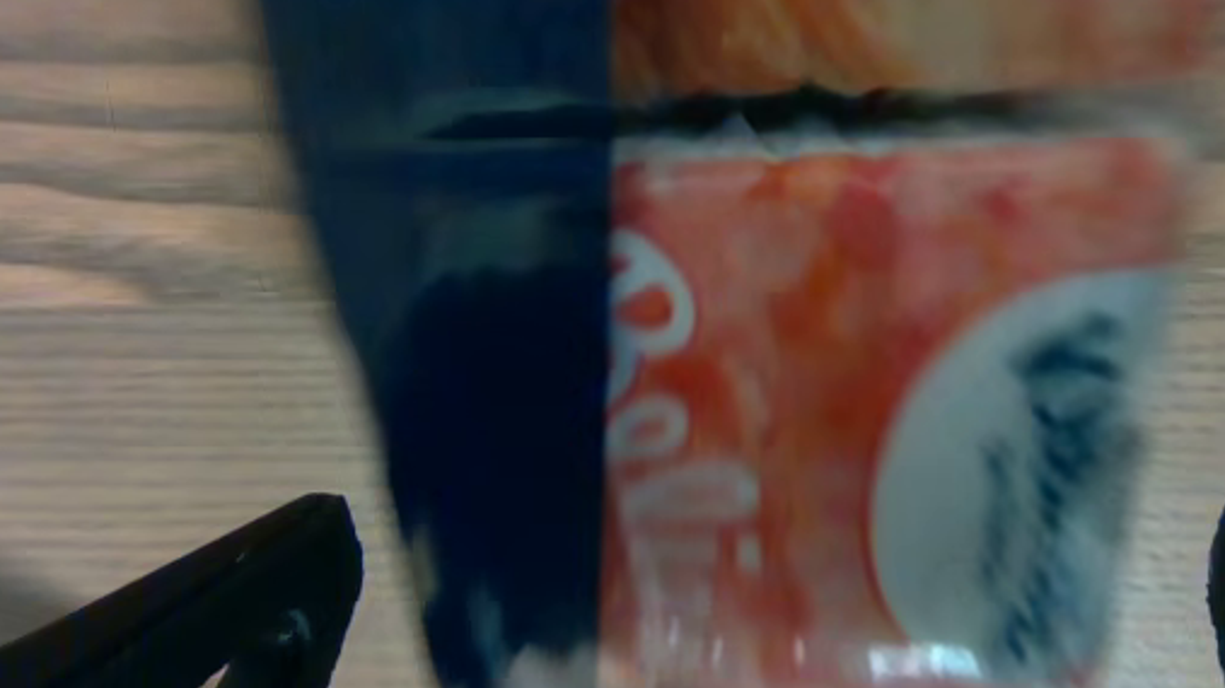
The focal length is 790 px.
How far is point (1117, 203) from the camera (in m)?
0.119
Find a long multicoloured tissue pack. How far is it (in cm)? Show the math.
Location: (752, 278)
Edge pixels: (327, 263), (1175, 263)
Size in pixels = 1175 - 327 = 848 px
Physical size ≈ 13.3 cm
Depth = focal length × physical size / size in pixels = 790 × 13.3 / 848 = 12.4 cm
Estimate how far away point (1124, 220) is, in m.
0.120
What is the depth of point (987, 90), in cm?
11.4
